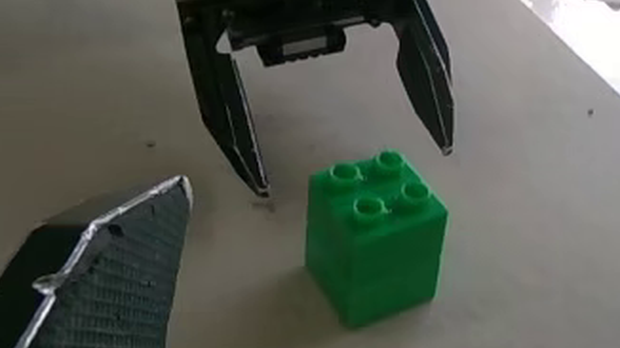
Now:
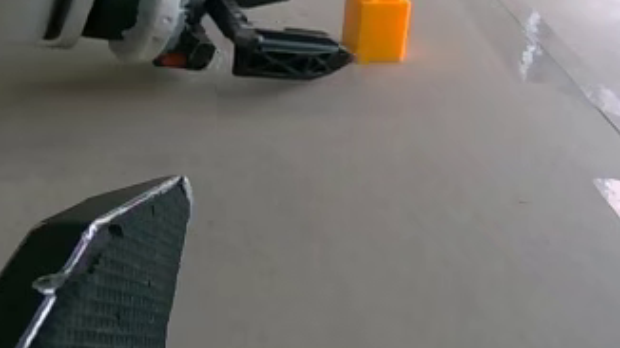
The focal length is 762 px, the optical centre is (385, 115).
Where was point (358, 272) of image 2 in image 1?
hidden
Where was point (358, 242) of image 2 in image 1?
hidden
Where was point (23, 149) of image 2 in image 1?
out of view
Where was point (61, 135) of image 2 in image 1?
out of view
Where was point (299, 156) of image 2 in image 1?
out of view
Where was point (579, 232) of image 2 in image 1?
[482, 12]
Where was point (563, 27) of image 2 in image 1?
out of view
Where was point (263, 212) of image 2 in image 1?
hidden
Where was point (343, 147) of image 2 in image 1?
out of view
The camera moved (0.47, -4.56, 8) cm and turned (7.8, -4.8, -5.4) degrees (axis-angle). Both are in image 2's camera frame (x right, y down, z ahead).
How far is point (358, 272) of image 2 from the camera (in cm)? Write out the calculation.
In image 1: hidden, so can't triangulate
Estimated depth ≈ 29.9 cm
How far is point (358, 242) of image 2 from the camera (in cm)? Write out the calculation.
In image 1: hidden, so can't triangulate
Estimated depth ≈ 31.5 cm
